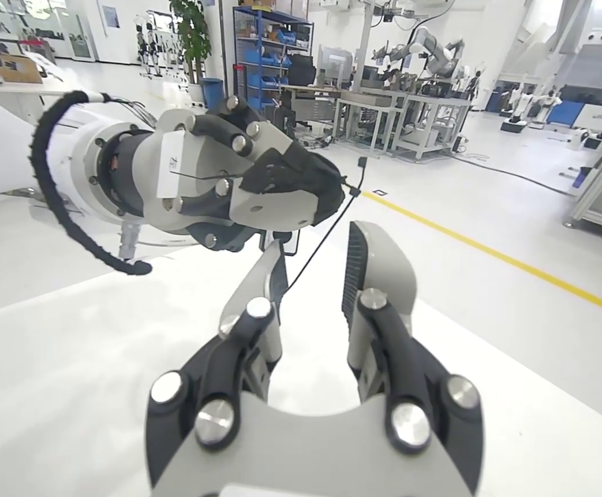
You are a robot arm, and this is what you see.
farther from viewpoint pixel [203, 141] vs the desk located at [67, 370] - the desk located at [67, 370]
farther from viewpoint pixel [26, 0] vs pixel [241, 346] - pixel [26, 0]
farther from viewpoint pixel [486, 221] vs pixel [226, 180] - pixel [486, 221]
